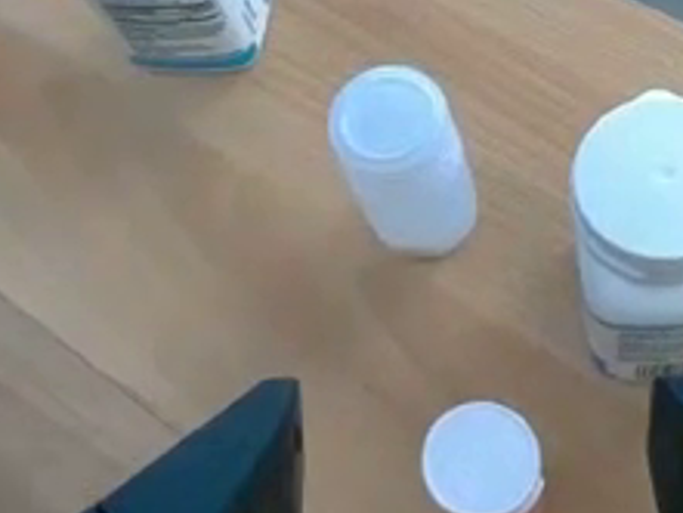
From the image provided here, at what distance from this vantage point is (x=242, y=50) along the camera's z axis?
33.7cm

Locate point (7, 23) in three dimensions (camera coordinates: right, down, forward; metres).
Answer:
(-0.122, -0.085, 0.372)

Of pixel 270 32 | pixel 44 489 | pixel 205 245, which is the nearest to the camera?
pixel 205 245

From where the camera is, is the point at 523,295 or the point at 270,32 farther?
the point at 270,32

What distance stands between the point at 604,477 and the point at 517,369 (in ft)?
0.126

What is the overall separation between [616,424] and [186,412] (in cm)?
12.7

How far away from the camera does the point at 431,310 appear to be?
29.7cm

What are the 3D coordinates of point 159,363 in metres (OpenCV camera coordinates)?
(-0.056, 0.033, 0.312)

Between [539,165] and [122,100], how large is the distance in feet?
0.476

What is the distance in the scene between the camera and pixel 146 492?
7.7 centimetres

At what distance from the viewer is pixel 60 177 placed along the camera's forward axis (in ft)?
1.126

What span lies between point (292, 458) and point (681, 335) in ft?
0.540

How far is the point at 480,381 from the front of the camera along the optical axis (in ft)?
0.940

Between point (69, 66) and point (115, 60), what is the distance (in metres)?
0.018

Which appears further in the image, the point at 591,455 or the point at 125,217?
the point at 125,217

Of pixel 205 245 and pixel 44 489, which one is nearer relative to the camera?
pixel 205 245

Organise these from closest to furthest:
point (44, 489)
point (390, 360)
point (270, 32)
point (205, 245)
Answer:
1. point (390, 360)
2. point (205, 245)
3. point (270, 32)
4. point (44, 489)

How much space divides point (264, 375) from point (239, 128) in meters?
0.084

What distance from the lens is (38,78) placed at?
360 mm

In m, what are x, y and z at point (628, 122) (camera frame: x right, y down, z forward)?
(0.063, -0.030, 0.216)

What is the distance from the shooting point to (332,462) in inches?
11.39

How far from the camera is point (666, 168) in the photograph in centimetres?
21.0

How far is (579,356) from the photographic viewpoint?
28.2 centimetres
